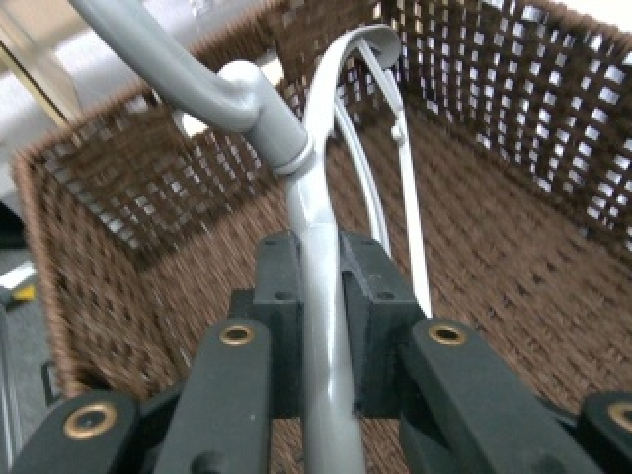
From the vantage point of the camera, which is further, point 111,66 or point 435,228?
point 111,66

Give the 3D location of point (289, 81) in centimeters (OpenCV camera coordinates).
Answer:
(-1.9, -10.6, 29.2)

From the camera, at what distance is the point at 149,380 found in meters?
0.205

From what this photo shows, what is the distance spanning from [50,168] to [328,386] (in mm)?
223

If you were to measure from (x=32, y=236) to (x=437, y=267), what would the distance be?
22.4 cm

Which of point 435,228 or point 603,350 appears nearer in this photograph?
point 603,350

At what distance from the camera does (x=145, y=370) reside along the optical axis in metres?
0.207

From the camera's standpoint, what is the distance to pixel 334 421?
8.1 centimetres

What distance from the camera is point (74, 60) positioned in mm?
1848

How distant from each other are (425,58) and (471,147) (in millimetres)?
69

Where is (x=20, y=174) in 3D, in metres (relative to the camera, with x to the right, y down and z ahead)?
(-0.158, -0.033, 0.214)

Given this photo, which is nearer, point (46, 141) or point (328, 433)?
point (328, 433)

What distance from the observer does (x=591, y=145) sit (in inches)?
8.91

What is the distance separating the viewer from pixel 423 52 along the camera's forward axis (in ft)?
0.963

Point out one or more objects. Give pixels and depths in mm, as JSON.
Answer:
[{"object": "grey stem", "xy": [326, 297], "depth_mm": 93}]

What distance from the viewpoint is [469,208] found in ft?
0.946

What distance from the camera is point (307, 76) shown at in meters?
0.297

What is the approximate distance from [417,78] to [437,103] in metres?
0.024
